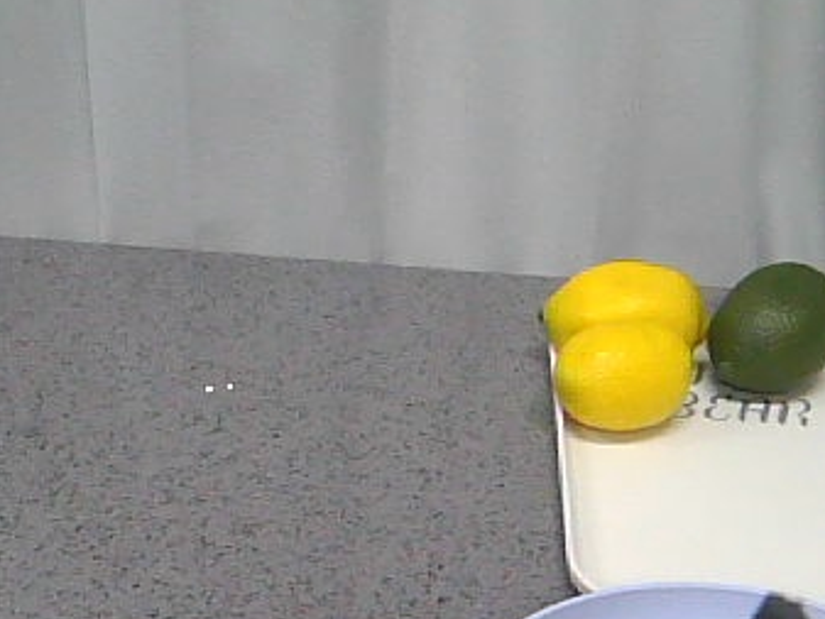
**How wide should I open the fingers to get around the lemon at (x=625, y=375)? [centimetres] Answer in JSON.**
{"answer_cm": 6.9}

